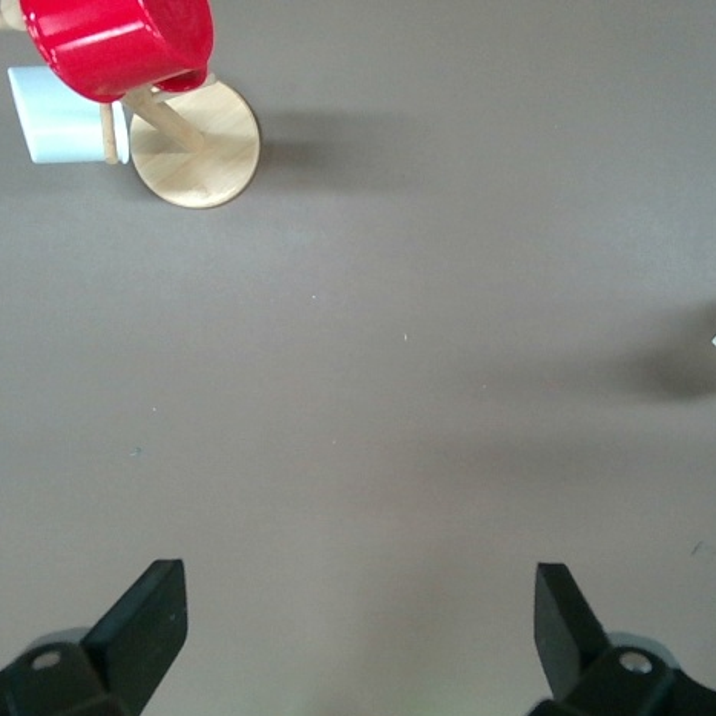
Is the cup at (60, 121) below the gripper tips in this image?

no

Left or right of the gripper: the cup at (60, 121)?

left

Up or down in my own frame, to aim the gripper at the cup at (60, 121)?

up

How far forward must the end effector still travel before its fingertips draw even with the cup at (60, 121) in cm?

28.5 centimetres

